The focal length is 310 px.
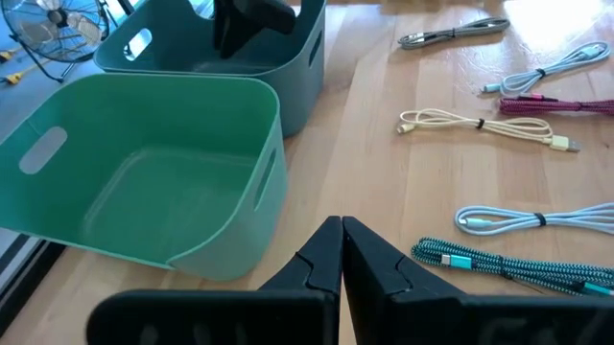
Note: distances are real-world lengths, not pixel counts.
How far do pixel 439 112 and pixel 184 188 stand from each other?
344mm

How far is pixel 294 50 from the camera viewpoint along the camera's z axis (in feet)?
1.57

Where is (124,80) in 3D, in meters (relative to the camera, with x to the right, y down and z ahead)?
(-0.211, -0.109, 0.351)

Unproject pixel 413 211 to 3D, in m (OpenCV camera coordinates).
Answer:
(0.112, 0.038, 0.334)

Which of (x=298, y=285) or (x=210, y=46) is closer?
(x=298, y=285)

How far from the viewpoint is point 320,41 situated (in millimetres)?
392

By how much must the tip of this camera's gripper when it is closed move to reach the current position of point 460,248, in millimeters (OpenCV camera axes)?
(134, 51, 186)

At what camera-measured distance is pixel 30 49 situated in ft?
7.86

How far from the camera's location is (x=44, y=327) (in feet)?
1.04

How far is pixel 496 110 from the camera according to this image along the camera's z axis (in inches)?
15.58

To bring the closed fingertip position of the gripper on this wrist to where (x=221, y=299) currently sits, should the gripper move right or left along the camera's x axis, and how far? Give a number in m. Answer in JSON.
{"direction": "left", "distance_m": 0.020}

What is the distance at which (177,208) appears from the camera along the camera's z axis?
0.38m

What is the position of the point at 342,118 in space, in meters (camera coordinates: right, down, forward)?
(0.045, -0.079, 0.427)

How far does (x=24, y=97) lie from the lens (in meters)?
2.20

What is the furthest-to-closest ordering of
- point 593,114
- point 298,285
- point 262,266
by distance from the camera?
point 593,114 > point 262,266 > point 298,285

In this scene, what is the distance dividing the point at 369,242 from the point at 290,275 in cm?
2.7

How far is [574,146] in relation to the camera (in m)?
0.34

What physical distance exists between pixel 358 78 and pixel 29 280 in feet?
1.59

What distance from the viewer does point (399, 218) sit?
332 mm

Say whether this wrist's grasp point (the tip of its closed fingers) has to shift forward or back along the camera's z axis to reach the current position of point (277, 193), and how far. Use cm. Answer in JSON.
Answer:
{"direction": "forward", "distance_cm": 21.6}

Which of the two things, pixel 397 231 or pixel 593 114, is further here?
pixel 593 114

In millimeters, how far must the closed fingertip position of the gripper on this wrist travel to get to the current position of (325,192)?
254

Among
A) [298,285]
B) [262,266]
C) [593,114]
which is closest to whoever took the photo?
[298,285]

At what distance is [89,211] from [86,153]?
0.237 ft

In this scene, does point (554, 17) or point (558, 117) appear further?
point (554, 17)

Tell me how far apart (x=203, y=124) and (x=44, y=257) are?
0.24 m
